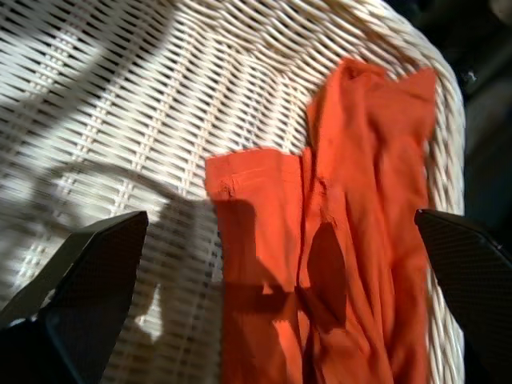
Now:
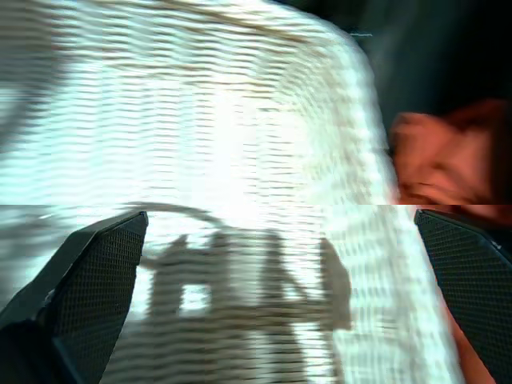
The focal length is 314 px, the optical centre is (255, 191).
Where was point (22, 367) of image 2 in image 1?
on the gripper
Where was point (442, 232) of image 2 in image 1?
on the gripper
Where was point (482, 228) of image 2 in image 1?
on the gripper
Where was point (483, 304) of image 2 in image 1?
on the gripper
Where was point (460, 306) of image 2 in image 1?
on the gripper
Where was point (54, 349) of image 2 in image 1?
on the gripper
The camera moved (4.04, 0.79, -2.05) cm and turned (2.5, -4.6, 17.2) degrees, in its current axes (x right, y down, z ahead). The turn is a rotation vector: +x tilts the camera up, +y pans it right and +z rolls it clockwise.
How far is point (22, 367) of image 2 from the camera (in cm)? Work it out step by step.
Match in image 1: it moves with the camera, so can't triangulate
Depth by eye ~ 5.8 cm
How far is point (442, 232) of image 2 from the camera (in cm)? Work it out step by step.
Match in image 1: it moves with the camera, so can't triangulate
Depth by eye ~ 8.5 cm
